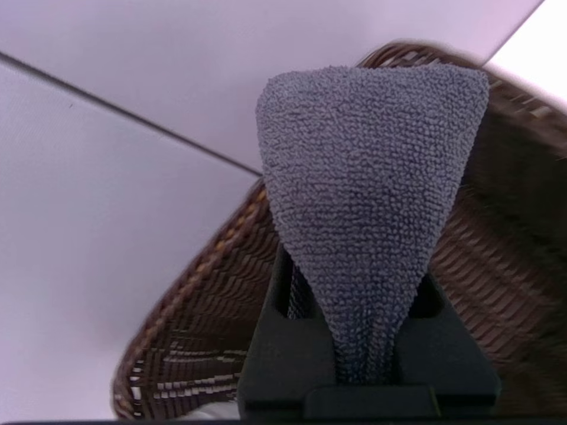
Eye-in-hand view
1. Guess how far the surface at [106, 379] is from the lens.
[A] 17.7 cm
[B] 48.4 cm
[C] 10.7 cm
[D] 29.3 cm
D
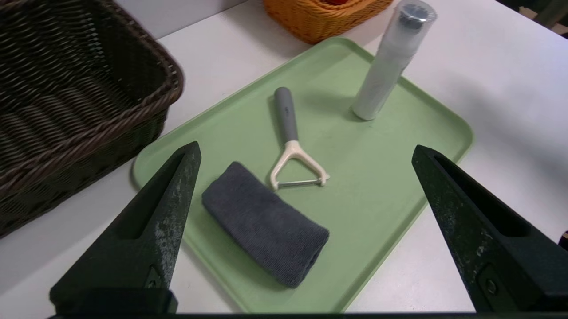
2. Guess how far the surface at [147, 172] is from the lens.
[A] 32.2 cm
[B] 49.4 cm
A
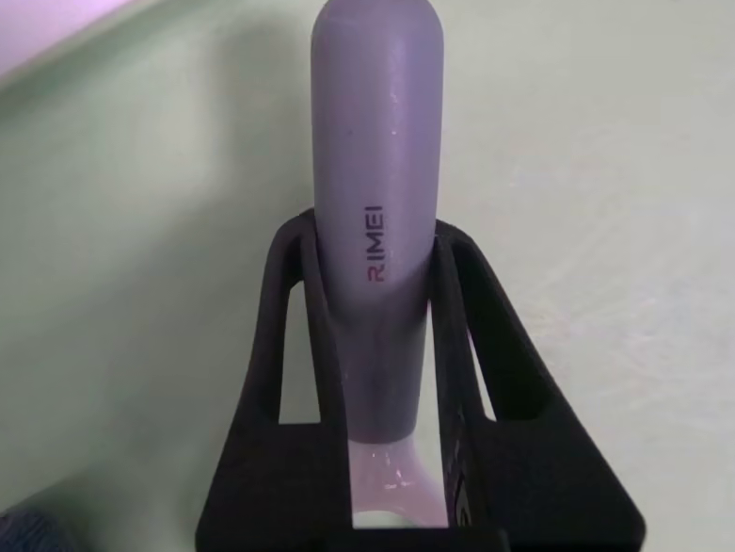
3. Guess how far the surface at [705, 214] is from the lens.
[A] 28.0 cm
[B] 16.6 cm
B
